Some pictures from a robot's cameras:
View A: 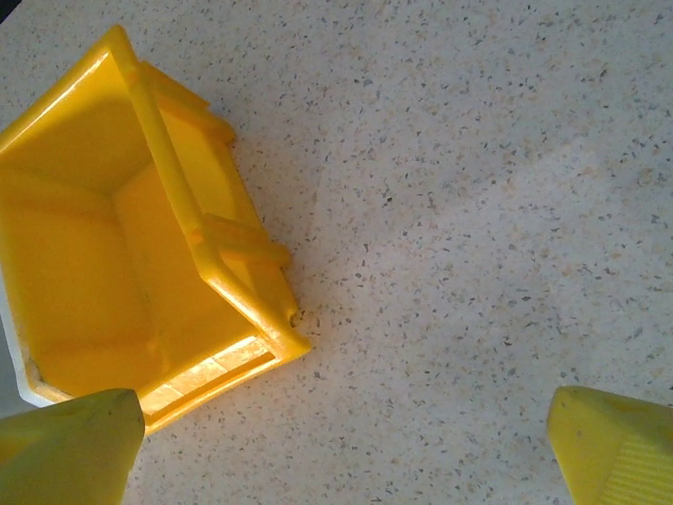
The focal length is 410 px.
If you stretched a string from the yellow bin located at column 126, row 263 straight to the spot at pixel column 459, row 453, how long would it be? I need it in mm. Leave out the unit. 230
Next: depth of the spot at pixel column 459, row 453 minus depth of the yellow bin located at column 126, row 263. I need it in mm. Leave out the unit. -79
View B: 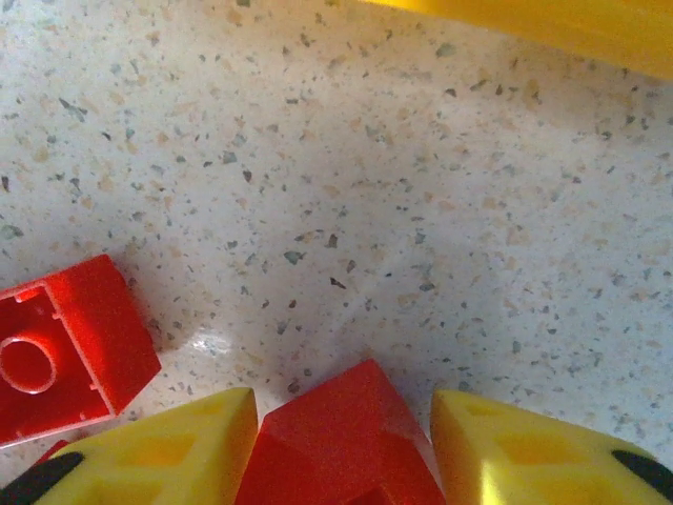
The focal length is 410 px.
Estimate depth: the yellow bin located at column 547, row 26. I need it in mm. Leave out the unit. 55
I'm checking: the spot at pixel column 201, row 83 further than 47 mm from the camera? yes
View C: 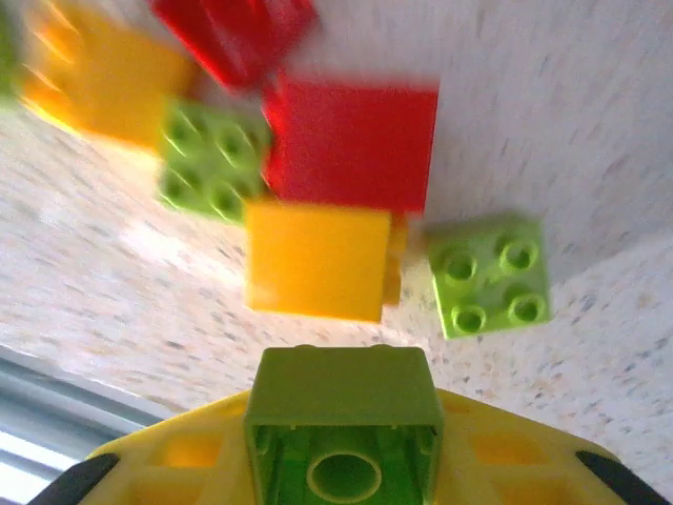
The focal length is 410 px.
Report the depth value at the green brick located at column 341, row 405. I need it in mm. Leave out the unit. 70
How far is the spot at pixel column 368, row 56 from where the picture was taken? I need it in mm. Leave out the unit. 124
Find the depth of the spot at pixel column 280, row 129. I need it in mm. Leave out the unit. 104
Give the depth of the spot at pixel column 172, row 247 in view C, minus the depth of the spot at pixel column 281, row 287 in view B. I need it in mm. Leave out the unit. 51
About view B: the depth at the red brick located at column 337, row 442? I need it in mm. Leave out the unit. 82
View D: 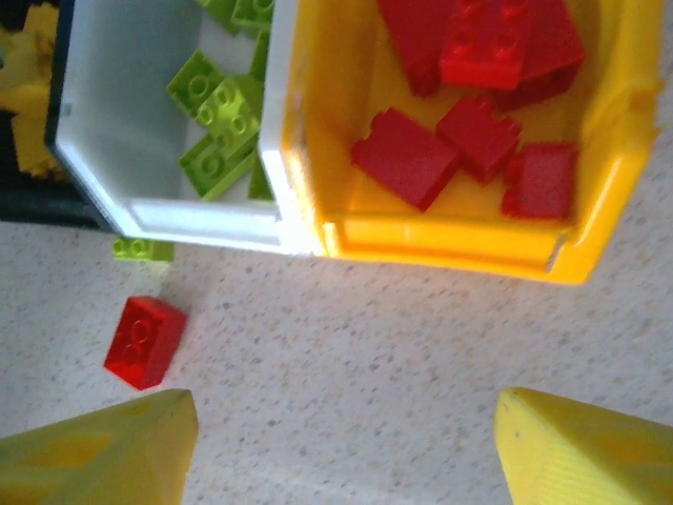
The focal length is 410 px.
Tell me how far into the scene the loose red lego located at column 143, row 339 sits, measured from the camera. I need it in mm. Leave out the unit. 244
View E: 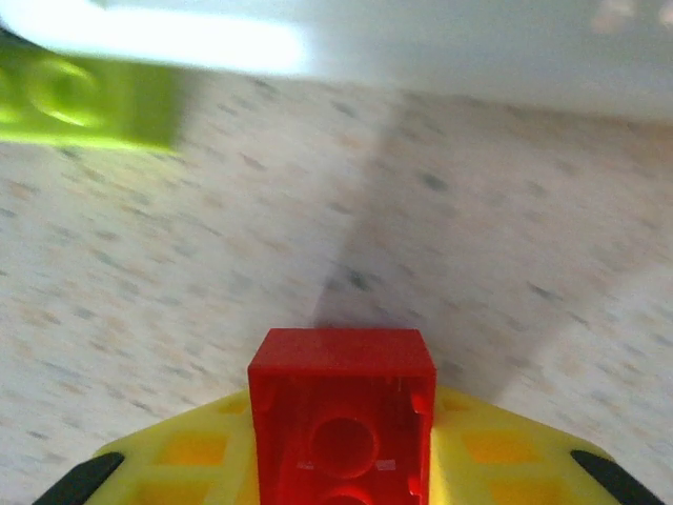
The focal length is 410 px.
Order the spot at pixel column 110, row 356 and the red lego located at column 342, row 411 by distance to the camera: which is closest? red lego located at column 342, row 411
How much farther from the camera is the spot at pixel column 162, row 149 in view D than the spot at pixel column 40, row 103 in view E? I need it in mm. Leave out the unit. 171
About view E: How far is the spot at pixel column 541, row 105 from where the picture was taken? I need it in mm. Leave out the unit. 82
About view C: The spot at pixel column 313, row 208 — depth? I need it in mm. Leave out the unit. 106
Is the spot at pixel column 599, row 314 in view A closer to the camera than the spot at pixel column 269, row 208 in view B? no
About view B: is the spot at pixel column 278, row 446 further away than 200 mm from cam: no
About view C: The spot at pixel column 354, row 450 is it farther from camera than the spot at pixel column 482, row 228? no
